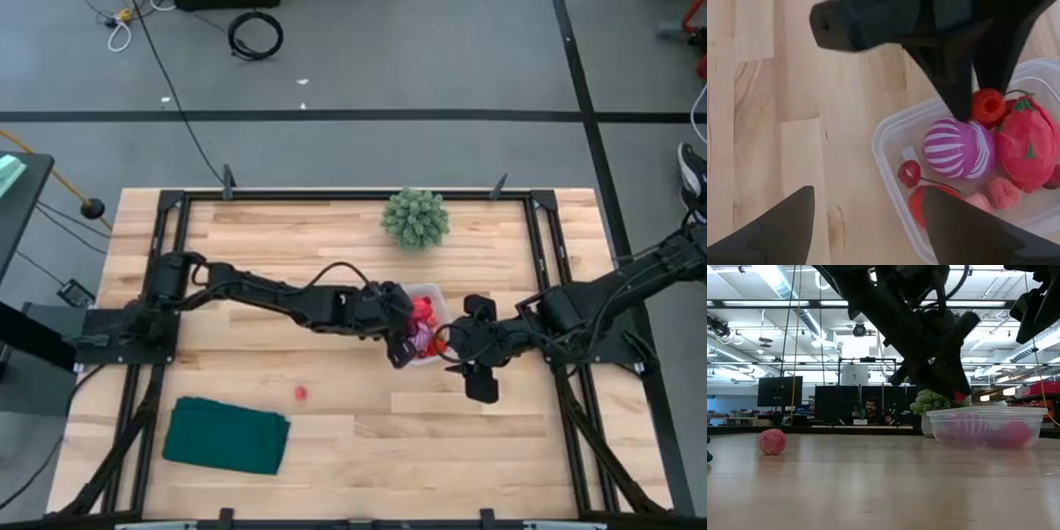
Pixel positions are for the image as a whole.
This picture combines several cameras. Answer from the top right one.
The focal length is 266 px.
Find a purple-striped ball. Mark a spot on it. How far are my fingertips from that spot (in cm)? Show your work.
Where the fingertips would meet: at (873, 194), depth ≈ 10.9 cm
Purple-striped ball: at (960, 149), depth ≈ 20.7 cm
Ahead = object depth − fingertip depth = 20.7 − 10.9 = 9.8 cm
Right of the fingertips ≈ 7.8 cm
Down from the fingertips ≈ -1.8 cm
Total distance = √(ahead² + right² + down²) = √(9.8² + 7.8² + (-1.8)²) = 12.7 cm
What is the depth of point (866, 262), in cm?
23.5
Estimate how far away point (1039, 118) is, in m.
0.207
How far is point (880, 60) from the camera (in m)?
0.285
